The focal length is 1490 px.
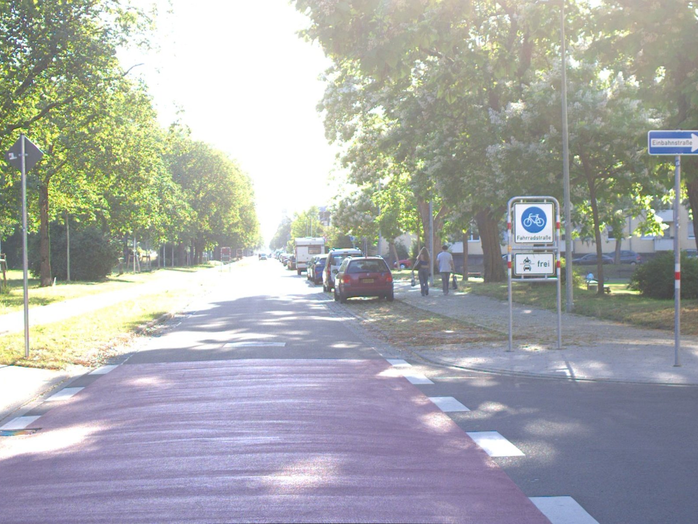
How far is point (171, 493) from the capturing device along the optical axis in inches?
363

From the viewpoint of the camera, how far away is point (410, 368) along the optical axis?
64.2 ft

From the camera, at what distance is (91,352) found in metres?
22.2

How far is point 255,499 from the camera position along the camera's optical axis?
9.08 metres

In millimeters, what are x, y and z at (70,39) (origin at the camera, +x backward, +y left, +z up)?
(-33718, 6302, 5011)

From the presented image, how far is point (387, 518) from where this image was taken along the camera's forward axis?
832 cm

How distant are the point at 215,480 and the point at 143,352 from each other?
13883 millimetres

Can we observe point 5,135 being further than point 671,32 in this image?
Yes

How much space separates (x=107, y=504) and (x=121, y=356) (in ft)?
44.0

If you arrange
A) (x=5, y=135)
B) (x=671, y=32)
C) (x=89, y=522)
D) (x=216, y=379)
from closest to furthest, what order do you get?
1. (x=89, y=522)
2. (x=216, y=379)
3. (x=671, y=32)
4. (x=5, y=135)

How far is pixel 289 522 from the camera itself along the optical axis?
8138 millimetres

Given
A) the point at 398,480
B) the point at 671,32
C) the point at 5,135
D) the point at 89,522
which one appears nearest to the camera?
the point at 89,522

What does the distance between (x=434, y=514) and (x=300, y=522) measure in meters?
0.79

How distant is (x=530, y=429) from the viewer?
40.1 feet

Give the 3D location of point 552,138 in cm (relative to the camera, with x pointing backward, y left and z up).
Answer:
(-4459, -605, 364)

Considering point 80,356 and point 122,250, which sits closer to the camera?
point 80,356

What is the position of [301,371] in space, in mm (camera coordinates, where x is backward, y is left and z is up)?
(-18911, 607, -1380)

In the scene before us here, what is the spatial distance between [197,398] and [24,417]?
190 centimetres

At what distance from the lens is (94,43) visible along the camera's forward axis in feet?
111

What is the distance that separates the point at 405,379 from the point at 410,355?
445 centimetres

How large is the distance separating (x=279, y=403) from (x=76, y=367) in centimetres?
621

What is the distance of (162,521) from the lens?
27.2ft
